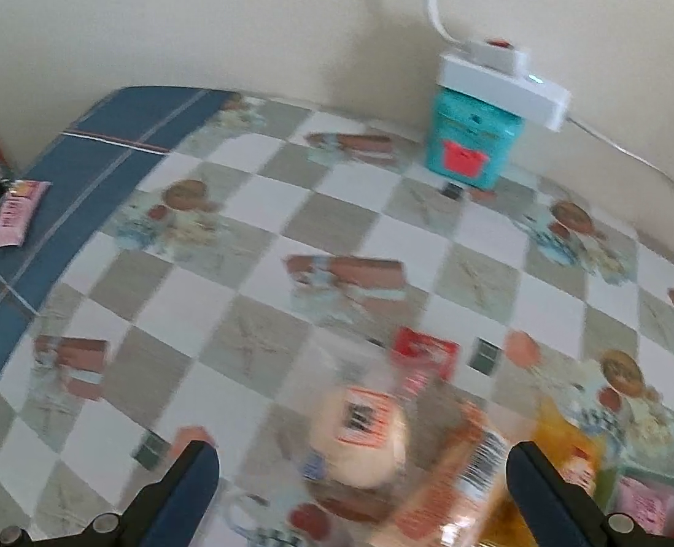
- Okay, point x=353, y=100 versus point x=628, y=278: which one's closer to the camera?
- I'd say point x=628, y=278.
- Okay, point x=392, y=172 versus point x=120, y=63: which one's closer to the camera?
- I'd say point x=392, y=172.
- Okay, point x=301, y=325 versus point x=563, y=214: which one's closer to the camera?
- I'd say point x=301, y=325.
